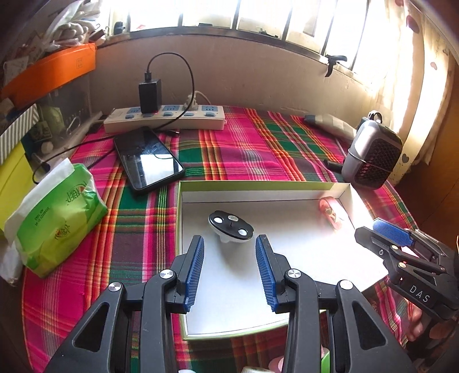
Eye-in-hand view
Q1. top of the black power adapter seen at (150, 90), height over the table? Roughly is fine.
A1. Approximately 100 millimeters

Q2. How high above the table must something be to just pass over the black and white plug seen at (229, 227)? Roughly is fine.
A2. Approximately 26 millimeters

